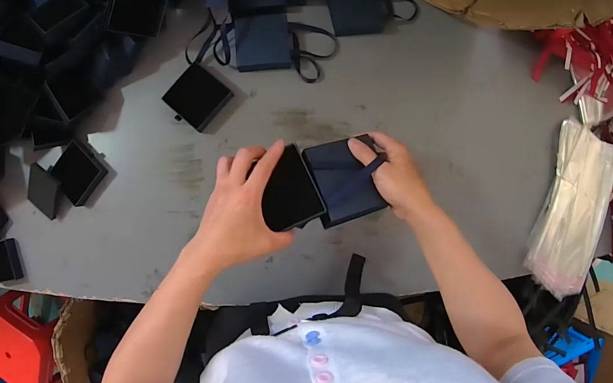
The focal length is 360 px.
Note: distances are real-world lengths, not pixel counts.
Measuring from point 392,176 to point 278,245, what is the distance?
149 millimetres

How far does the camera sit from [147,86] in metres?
0.564

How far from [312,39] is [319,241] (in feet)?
1.158

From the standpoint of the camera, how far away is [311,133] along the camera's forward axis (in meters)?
0.598

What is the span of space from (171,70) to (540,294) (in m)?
0.943

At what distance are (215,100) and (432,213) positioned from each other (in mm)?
380

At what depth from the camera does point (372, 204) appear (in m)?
0.412

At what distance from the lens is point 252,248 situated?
0.359 m

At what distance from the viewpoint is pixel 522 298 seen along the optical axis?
0.665 meters

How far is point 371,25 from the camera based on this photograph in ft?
1.976

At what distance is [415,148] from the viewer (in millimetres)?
616

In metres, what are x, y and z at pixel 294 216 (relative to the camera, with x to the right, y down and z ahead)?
(-0.013, 0.029, 0.401)

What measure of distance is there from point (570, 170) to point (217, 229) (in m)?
0.726

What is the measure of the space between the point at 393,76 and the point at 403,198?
12.03 inches

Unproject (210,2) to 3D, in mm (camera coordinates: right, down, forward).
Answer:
(-148, -303, 497)

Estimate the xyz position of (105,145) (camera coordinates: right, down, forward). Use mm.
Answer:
(-362, -83, 568)

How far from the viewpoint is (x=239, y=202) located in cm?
35.9

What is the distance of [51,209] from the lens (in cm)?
52.8
